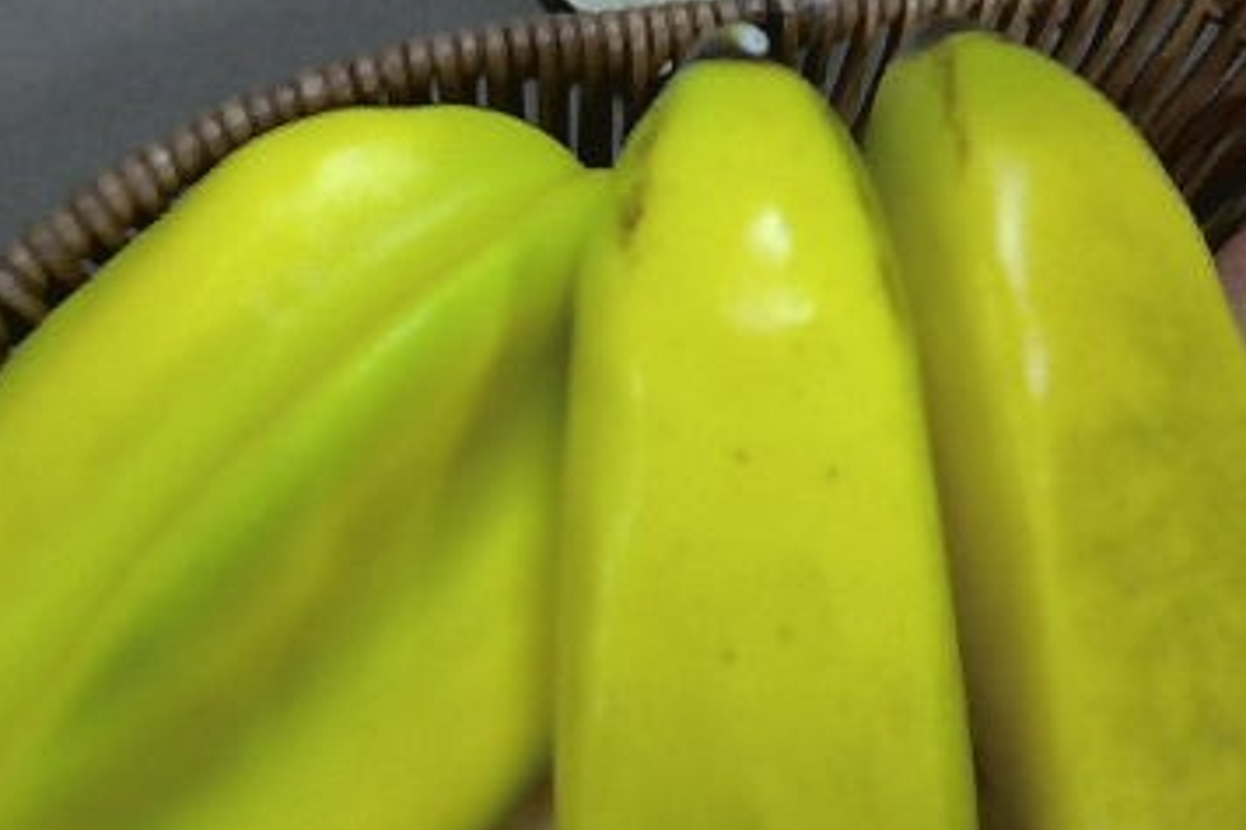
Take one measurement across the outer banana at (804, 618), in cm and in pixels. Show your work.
Actual span ≈ 3.5 cm
Endpoints: (561, 618), (950, 618)
Span in the image = 950 - 561 = 389 px
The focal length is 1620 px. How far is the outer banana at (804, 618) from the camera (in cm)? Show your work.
Distance from the camera = focal length · actual span / span in the image = 1620 · 3.5 / 389 = 14.6 cm
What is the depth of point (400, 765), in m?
0.16
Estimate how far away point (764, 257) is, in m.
0.15
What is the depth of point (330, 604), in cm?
15.7
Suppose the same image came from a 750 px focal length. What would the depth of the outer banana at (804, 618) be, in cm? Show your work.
Distance from the camera = focal length · actual span / span in the image = 750 · 3.5 / 389 = 6.7 cm
